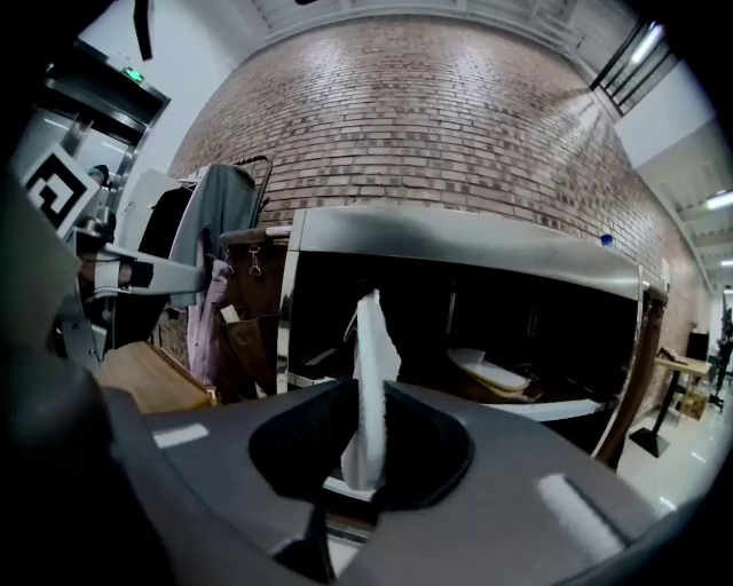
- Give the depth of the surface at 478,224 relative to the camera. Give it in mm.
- 212 mm
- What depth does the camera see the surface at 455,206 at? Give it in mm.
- 679 mm
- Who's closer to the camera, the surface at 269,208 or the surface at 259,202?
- the surface at 259,202
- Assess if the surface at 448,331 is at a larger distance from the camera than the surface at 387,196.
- nope
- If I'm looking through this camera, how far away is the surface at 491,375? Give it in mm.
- 308 mm
